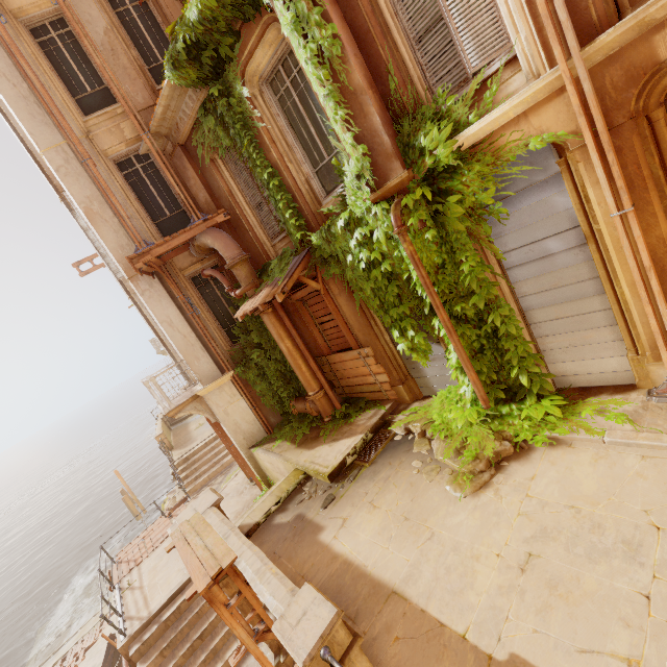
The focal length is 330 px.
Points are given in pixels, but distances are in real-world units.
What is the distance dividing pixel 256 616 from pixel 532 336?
7796 millimetres

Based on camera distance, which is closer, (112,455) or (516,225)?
(516,225)

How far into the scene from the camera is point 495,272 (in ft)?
18.2

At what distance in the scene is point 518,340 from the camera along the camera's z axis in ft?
19.0

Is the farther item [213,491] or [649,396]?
[213,491]

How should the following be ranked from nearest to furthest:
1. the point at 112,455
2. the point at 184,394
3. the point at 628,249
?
the point at 628,249
the point at 184,394
the point at 112,455

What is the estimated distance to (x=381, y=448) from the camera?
736cm

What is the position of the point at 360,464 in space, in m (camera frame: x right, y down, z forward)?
(0.58, 2.86, 7.29)

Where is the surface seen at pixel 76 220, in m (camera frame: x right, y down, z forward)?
(-8.57, -3.77, 11.12)

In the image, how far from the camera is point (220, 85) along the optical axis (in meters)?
7.02

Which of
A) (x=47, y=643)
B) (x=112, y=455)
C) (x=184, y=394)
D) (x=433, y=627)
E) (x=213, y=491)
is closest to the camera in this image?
(x=433, y=627)

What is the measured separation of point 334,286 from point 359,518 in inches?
194

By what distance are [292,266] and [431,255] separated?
3225 millimetres

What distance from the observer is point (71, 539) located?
39688 millimetres

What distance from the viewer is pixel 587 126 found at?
12.7 ft

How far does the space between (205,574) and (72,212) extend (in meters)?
11.9

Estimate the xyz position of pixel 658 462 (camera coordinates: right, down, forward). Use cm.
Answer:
(404, 160, 415)

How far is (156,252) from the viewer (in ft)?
28.1

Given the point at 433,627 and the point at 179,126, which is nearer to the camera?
the point at 433,627

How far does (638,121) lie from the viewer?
3.83 m

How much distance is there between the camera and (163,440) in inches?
759

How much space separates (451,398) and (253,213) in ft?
22.3

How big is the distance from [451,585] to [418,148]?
6.06 metres
